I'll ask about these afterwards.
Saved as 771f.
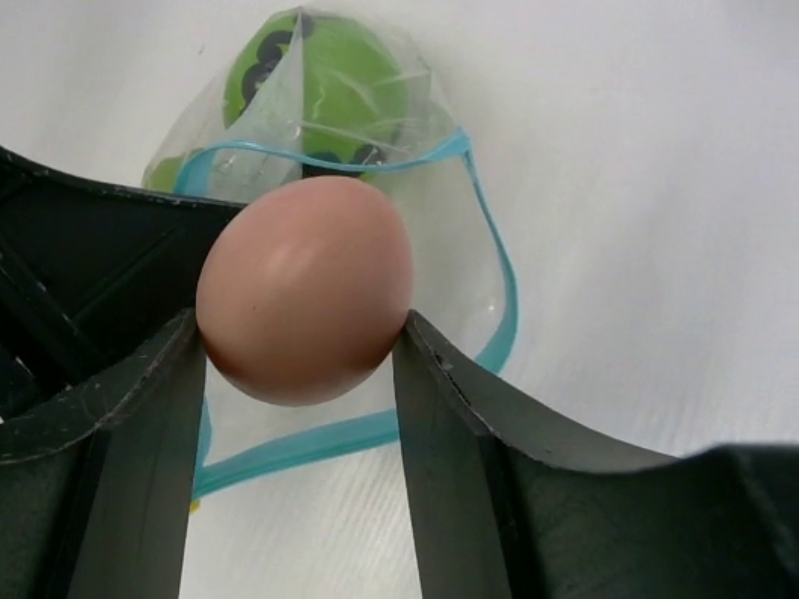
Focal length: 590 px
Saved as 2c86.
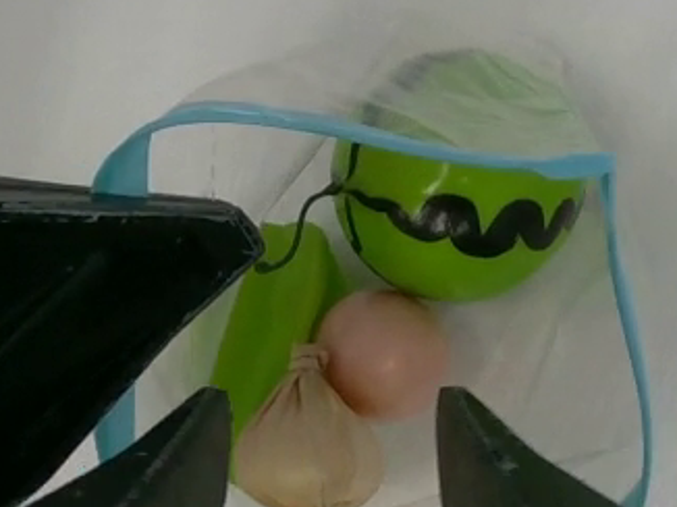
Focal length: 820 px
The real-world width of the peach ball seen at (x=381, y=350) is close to 4 cm.
